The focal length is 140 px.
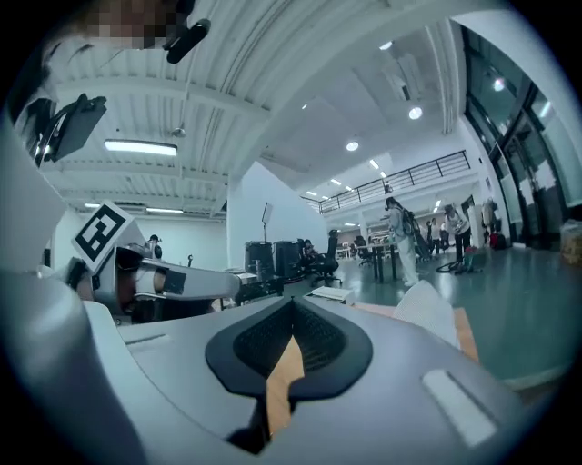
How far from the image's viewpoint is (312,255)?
12.042ft

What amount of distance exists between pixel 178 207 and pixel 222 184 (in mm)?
2184

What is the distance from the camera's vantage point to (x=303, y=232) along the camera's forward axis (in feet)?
14.28

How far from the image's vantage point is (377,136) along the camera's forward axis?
4.66m

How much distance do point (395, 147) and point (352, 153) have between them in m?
1.92

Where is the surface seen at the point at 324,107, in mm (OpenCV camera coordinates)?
(1077, -4198, 3722)

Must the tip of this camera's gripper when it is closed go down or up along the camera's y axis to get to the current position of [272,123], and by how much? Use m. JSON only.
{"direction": "up", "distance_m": 1.359}

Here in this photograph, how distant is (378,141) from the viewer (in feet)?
15.45

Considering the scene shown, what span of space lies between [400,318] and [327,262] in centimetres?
234.3

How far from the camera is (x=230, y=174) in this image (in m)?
2.61

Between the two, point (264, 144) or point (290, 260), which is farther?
point (290, 260)

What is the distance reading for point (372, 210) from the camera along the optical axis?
5698mm

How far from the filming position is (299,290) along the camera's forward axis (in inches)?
100.10

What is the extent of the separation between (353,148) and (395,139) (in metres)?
1.84

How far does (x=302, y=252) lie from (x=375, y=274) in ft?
6.37

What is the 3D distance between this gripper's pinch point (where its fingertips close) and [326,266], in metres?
2.72

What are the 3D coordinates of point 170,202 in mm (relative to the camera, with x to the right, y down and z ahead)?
(-3770, -829, 3373)

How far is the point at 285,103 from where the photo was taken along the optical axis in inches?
46.00

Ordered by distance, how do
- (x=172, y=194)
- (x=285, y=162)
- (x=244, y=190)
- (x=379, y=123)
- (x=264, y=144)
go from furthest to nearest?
(x=285, y=162) → (x=379, y=123) → (x=172, y=194) → (x=244, y=190) → (x=264, y=144)

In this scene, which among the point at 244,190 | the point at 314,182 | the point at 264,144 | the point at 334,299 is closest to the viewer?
the point at 334,299

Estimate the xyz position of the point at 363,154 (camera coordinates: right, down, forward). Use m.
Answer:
(3.299, -3.515, 5.547)

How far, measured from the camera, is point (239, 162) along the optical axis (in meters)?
2.19

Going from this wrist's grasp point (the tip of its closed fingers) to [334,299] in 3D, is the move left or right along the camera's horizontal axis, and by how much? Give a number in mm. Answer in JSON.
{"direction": "right", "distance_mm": 230}

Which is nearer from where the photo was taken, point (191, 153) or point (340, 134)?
point (191, 153)

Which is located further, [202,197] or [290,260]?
[202,197]

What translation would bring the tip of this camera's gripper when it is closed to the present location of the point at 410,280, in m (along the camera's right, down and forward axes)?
(1.913, 0.764, 1.638)

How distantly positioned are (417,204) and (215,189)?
7266mm
